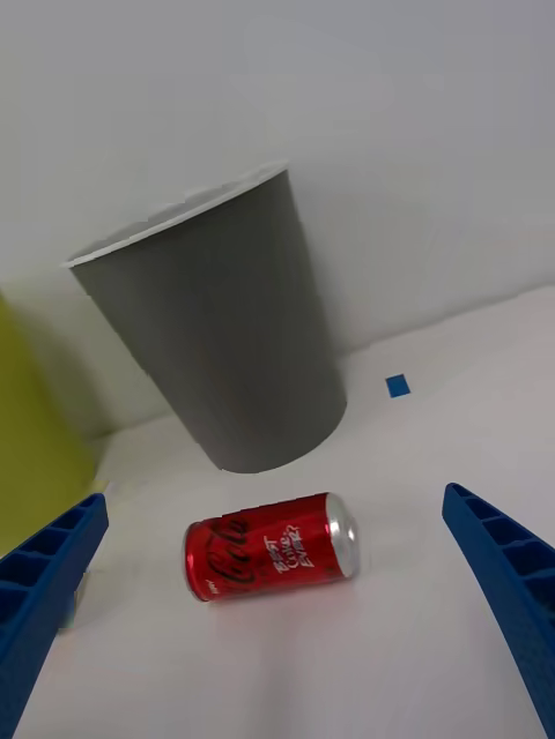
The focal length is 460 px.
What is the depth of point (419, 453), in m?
0.359
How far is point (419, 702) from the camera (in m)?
0.216
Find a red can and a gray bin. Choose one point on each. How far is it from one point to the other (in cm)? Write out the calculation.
Red can: pixel (272, 560), depth ~ 27.2 cm
Gray bin: pixel (220, 345), depth ~ 34.7 cm
Difference across the image ~ 14.0 cm
Depth difference = 34.7 - 27.2 = 7.5 cm
Straight-line distance = sqrt(difference across the image**2 + depth difference**2) = sqrt(14.0**2 + 7.5**2) = 15.9 cm
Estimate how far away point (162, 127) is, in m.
0.430
